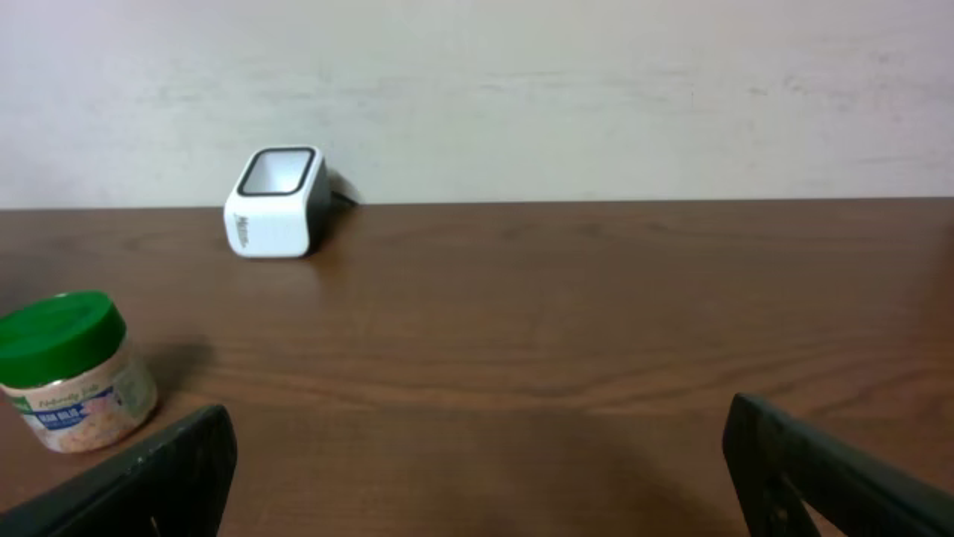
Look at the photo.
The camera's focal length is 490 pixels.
Question: Estimate depth: the jar. Round it.
Answer: approx. 0.28 meters

Question: how far left or right do the fingers have to go to be in line with the jar
Round it.
Answer: left 0.23 meters

